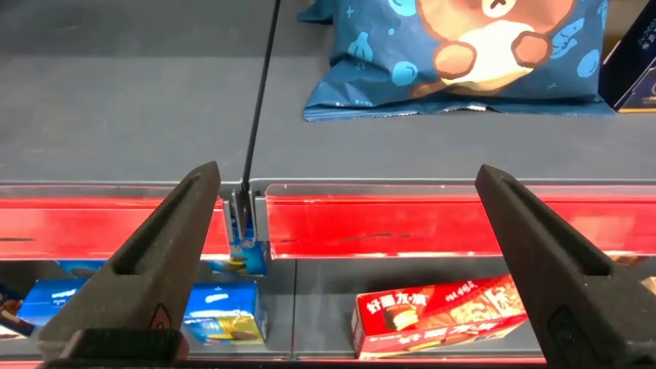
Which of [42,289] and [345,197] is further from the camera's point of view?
[42,289]

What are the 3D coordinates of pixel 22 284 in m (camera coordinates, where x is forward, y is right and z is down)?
(0.510, -0.466, 0.154)

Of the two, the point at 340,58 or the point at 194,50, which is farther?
the point at 194,50

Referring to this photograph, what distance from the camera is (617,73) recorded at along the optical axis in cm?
23.6

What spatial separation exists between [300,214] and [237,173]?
0.044 meters

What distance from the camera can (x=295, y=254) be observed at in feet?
0.663

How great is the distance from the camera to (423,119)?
0.227 metres

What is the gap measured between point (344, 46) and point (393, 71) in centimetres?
3.7

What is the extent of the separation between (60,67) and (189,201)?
26.6 centimetres

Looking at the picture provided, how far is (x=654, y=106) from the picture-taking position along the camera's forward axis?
0.232m

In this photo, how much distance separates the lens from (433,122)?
225 mm

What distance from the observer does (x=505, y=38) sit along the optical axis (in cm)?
18.6

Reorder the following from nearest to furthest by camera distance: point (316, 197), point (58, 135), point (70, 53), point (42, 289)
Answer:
point (316, 197), point (58, 135), point (70, 53), point (42, 289)

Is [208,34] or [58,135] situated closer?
[58,135]

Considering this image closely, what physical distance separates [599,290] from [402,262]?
55.9 cm

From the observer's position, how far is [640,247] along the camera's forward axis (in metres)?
0.208

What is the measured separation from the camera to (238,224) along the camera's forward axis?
0.634ft

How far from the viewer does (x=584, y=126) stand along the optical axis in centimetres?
22.4

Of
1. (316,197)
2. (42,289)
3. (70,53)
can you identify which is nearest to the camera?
(316,197)

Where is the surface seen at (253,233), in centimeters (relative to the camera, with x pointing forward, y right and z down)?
(20.1, -4.4, 3.0)

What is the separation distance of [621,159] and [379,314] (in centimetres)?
33.1

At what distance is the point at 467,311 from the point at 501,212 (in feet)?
1.334

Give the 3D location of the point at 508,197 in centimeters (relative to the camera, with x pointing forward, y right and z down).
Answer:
(10.3, 5.6, 0.4)
